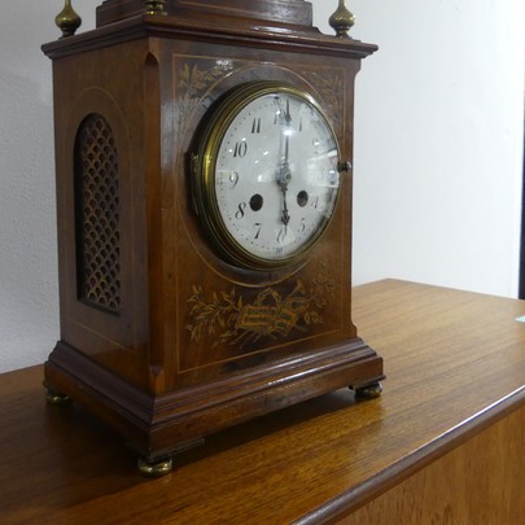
- Next: overall length of the clock side panel at (103,208). In m, please. Digits only.
= 0.232
- Next: overall length of the arched side panel at (96,214). In m, please. Digits only.
= 0.145
- Next: overall length of the clock base plinth. In m, please. Digits only.
= 0.237
- Next: overall length of the clock front panel at (226,283). In m, please. Digits only.
= 0.221
- Is the clock dial at (266,175) small enough across to fit a 0.06 m opening? Answer yes or no.
= No
